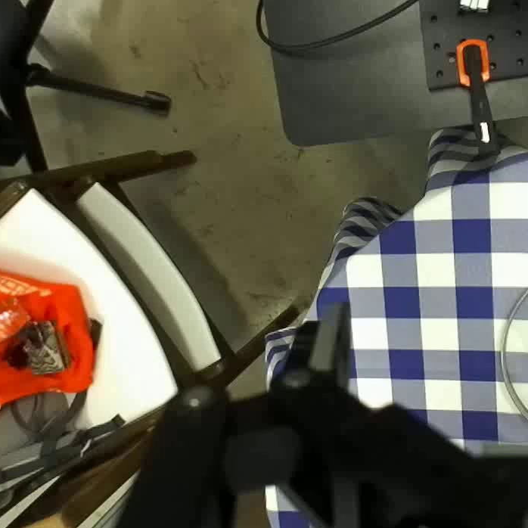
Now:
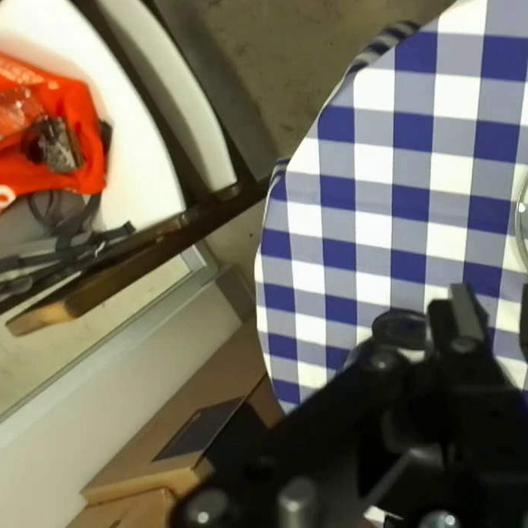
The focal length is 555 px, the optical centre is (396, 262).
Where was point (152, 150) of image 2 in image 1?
[141, 341]
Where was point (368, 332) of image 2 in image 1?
hidden
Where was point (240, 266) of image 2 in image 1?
hidden
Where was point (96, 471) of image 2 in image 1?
out of view
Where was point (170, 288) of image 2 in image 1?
hidden
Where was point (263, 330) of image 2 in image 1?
[271, 506]
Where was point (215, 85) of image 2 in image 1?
[181, 265]
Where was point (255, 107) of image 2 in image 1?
[221, 281]
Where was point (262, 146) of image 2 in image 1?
[232, 317]
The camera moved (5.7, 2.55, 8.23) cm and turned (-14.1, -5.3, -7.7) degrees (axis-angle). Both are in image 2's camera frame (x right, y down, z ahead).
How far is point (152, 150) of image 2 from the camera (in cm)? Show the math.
Same point in image 1: (141, 341)
Lens distortion: small
Without the rotation = (141, 341) rotated by (14.1, 5.3, 7.7) degrees = (201, 173)
Disparity in x = 201 - 152 = 49 px
Pixels from centre = 201 - 396 = -195 px
Depth = (focal length * move right - pixels from centre * move ahead) / disparity = (555 * 5.7 - (-195) * 8.23) / 49 = (3163.5 - (-1604.85)) / 49 = 4768.35 / 49 = 97.3 cm
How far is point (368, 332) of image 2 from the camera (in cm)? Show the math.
Same point in image 1: hidden, so can't triangulate
Depth by eye ≈ 74.0 cm
